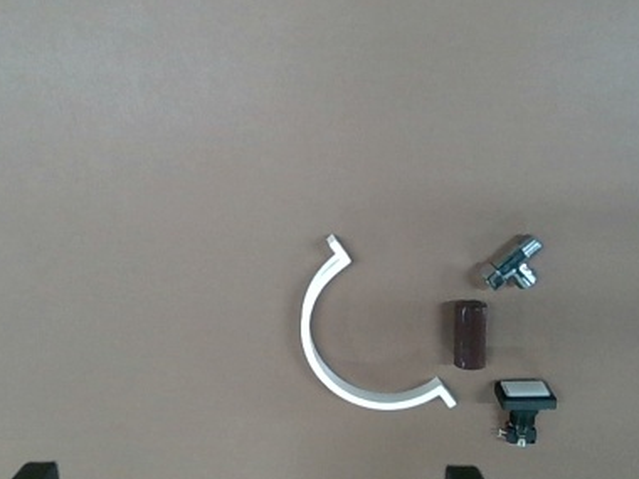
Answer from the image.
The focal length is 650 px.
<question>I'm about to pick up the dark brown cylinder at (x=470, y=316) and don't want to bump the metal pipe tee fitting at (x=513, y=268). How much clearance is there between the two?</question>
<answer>0.6 in</answer>
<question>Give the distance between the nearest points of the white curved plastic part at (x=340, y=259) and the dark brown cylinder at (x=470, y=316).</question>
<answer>0.8 in</answer>
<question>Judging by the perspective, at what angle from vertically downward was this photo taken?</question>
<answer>10 deg</answer>
